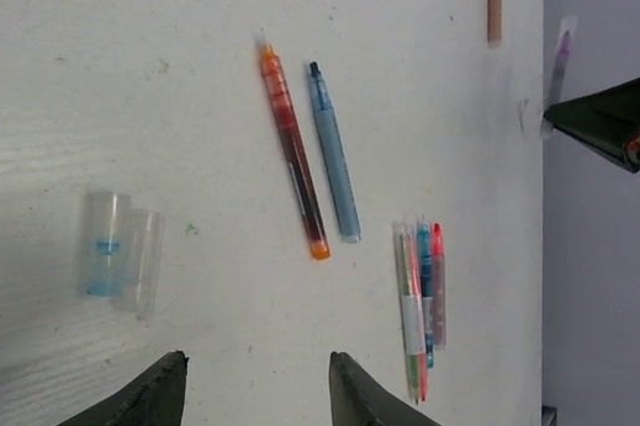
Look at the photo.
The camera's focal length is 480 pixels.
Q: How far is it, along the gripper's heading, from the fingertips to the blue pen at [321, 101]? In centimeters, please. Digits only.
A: 17.0
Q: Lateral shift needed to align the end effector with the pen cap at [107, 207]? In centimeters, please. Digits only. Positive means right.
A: -5.7
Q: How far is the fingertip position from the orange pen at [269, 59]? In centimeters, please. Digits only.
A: 15.7
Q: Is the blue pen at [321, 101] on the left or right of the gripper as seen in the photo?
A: right
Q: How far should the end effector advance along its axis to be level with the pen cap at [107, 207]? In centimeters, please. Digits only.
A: 5.7
